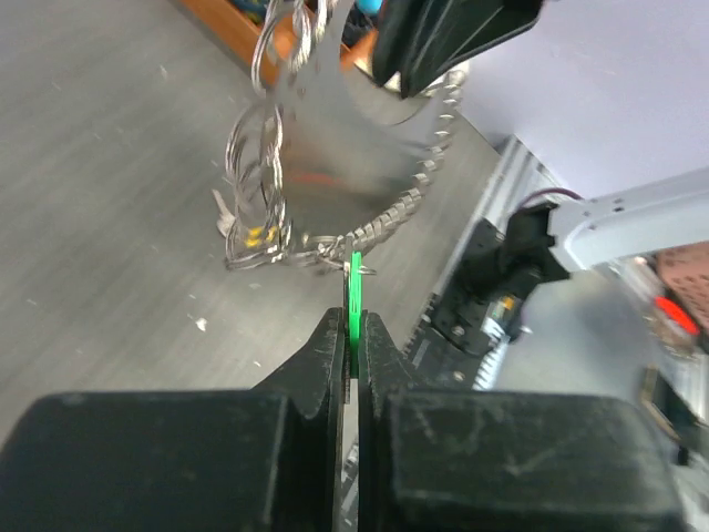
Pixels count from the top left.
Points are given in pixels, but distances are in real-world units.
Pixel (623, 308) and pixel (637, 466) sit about eighty-five centimetres from each other.
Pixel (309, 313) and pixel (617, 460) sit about forty-three centimetres from each other.
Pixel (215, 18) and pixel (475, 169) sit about forty-one centimetres from each other.
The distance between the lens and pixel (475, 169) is sixty-seven centimetres.
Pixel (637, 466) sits three centimetres from the camera.
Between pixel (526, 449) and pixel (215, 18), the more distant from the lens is pixel (215, 18).
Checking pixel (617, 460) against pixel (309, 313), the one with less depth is pixel (617, 460).
